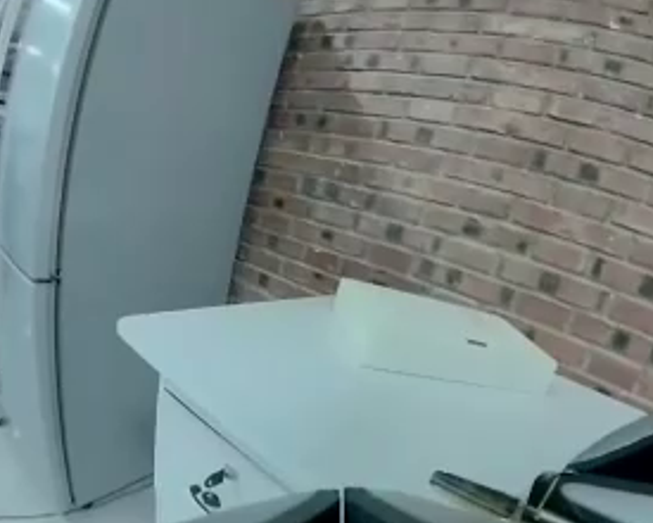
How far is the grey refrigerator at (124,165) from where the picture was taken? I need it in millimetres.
694 millimetres
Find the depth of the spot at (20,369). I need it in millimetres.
695 millimetres
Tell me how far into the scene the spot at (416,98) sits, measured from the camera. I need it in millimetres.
827 millimetres
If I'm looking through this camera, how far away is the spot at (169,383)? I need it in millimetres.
313 millimetres
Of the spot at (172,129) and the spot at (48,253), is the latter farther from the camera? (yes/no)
no
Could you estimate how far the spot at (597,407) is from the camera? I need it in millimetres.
491 millimetres
